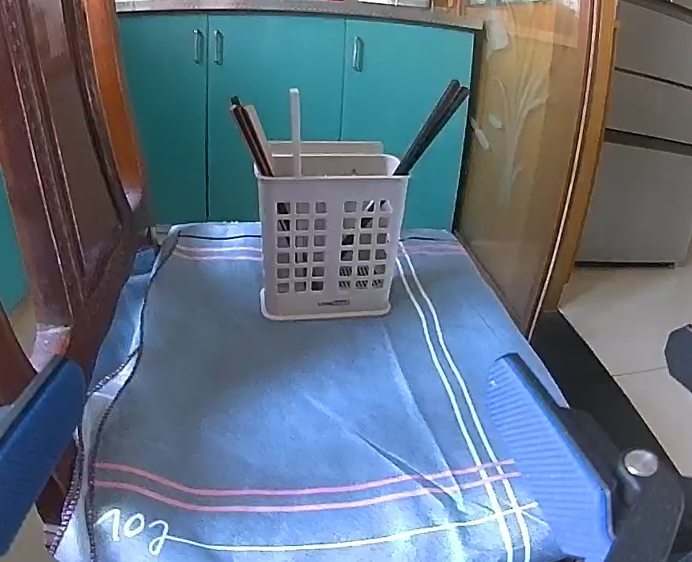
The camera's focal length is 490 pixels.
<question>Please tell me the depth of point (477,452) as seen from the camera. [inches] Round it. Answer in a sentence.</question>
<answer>The camera sees point (477,452) at a depth of 14 inches.</answer>
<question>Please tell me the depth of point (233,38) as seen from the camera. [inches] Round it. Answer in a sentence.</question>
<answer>The camera sees point (233,38) at a depth of 51 inches.</answer>
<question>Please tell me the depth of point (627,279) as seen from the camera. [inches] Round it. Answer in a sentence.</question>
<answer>The camera sees point (627,279) at a depth of 63 inches.</answer>
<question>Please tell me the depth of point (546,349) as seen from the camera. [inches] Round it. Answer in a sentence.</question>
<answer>The camera sees point (546,349) at a depth of 48 inches.</answer>
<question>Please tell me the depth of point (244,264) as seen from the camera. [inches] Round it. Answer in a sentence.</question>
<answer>The camera sees point (244,264) at a depth of 22 inches.</answer>
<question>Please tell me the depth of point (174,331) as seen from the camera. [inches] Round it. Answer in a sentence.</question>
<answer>The camera sees point (174,331) at a depth of 17 inches.</answer>
